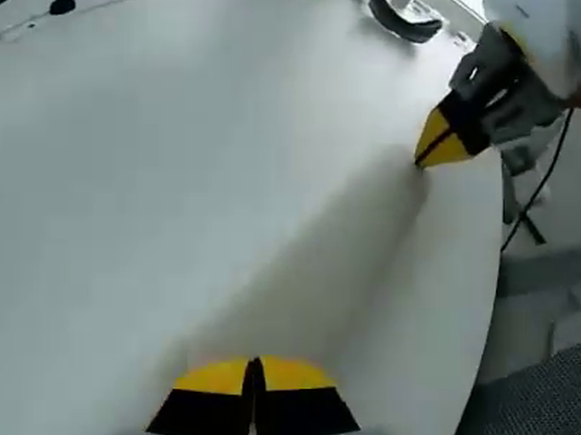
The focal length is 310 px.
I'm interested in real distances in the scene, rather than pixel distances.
How far are the spot at pixel 111,183 and the spot at pixel 307,277 from each other? 14 cm
How far are the spot at pixel 55,131 and the spot at pixel 265,225 from each other? 17 cm
How far are the spot at pixel 189,110 and the spot at pixel 68,22 from each other? 24 cm
In this picture, how far from the camera is the spot at pixel 68,22? 23 cm
What is the depth value of the spot at pixel 470,382? 19 cm
From where the camera sits, does the spot at pixel 189,110 lie nearer than the spot at pixel 111,183? no
Let me know the depth of the spot at pixel 265,225. 19 cm
